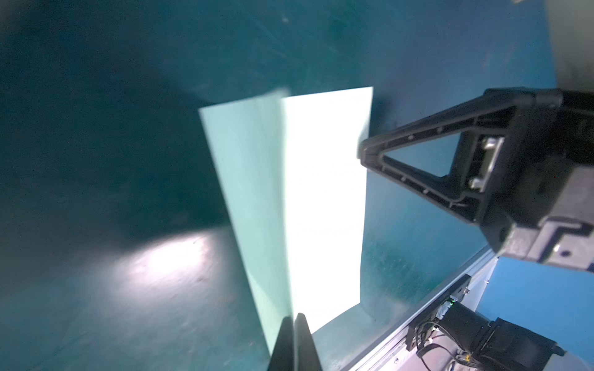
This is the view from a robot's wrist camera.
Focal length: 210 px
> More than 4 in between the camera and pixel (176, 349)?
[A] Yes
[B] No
A
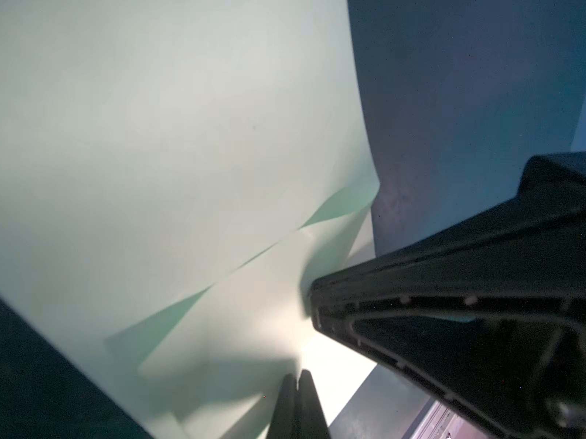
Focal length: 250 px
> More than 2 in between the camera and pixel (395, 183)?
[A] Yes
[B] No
A
